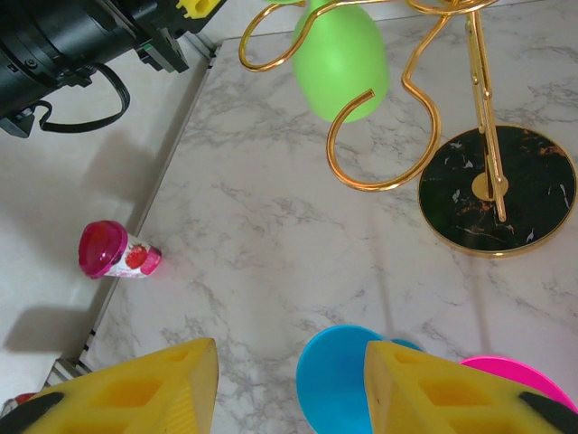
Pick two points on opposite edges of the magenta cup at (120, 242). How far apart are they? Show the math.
Physical size ≈ 8.9 cm
Opposite edges: (120, 223), (120, 276)
Size in pixels = 276 − 223 = 53 px
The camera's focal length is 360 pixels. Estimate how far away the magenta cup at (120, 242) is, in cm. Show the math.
Distance = focal length × physical size ÷ size in pixels = 360 × 8.9 ÷ 53 = 60.5 cm
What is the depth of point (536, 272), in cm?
36.1
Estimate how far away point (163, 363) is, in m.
0.077
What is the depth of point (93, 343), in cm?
65.7
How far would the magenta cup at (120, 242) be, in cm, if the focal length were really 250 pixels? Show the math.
Distance = focal length × physical size ÷ size in pixels = 250 × 8.9 ÷ 53 = 42.0 cm
